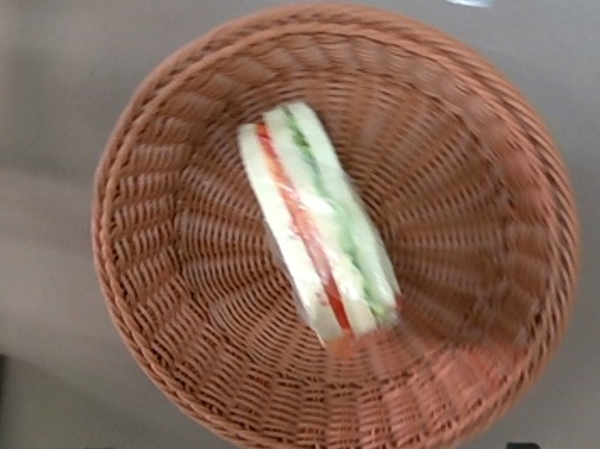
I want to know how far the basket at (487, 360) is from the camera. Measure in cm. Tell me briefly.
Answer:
The basket at (487, 360) is at a depth of 41.7 cm.
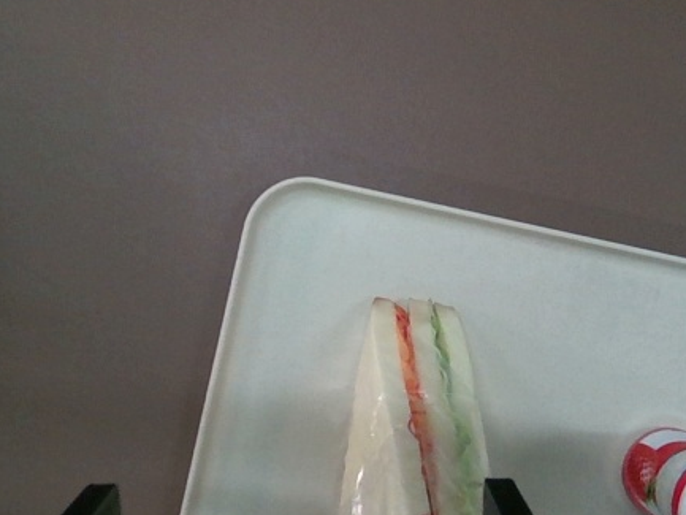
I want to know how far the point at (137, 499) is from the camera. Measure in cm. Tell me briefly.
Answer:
The point at (137, 499) is at a depth of 33.7 cm.
